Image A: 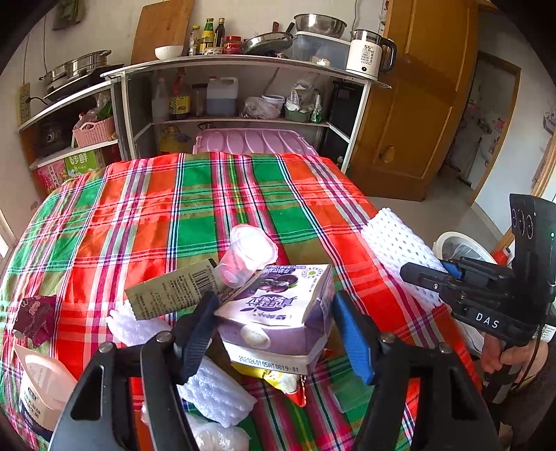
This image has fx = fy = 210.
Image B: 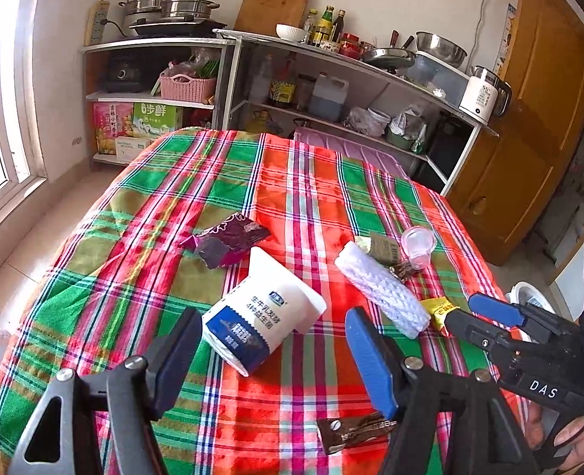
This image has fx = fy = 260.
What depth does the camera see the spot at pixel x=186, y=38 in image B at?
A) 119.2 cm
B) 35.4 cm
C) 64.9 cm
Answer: C
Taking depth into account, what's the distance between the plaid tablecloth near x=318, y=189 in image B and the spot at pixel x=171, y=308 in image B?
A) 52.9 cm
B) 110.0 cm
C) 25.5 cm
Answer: C
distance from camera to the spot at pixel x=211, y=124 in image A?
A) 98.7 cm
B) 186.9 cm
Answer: A
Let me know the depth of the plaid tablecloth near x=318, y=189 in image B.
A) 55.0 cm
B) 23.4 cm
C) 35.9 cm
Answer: C
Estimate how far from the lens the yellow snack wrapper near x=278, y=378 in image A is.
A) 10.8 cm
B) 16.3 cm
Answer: A
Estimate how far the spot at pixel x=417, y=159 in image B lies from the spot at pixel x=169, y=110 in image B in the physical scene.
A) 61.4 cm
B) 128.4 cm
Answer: B
